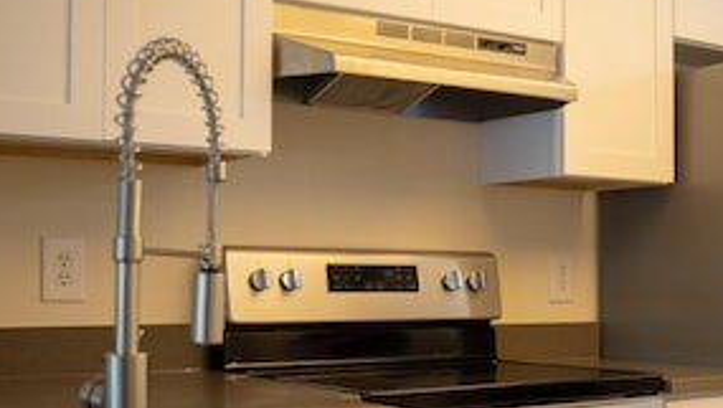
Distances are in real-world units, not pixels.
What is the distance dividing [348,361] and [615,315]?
36.1 inches

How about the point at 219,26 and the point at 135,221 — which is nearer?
the point at 135,221

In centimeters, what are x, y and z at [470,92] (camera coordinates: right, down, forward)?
(25, -25, 254)

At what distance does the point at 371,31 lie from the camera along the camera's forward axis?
2431 millimetres

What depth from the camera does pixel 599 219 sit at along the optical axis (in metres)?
3.19

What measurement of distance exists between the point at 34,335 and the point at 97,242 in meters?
0.24

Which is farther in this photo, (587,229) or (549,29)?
(587,229)

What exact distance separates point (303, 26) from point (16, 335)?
861 mm

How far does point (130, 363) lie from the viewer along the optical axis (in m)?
1.15

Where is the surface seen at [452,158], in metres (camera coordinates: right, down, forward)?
(0.24, -0.12, 2.92)

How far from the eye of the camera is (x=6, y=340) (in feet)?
7.41

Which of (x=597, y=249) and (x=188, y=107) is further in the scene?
(x=597, y=249)

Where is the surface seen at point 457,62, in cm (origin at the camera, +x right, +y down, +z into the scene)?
(22, -32, 252)

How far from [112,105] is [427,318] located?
39.2 inches

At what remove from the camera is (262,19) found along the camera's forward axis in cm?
228

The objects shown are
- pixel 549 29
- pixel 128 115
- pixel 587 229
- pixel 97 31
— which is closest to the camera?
pixel 128 115

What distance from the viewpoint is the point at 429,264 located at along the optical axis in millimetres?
2775

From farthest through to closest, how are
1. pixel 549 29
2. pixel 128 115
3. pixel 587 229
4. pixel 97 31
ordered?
pixel 587 229, pixel 549 29, pixel 97 31, pixel 128 115

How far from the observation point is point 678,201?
296 centimetres

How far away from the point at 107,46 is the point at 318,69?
40 centimetres

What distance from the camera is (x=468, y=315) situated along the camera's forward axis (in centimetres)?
280

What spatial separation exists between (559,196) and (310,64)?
114 cm

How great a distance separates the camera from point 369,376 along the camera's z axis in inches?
97.4
